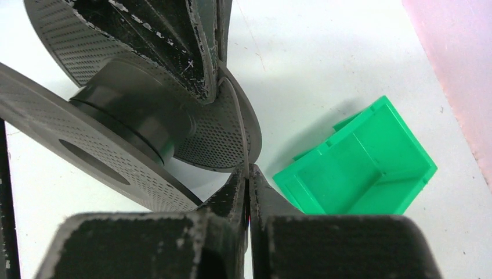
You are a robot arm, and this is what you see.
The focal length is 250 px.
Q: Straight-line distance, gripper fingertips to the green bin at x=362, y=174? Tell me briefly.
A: About 11.3 inches from the green bin.
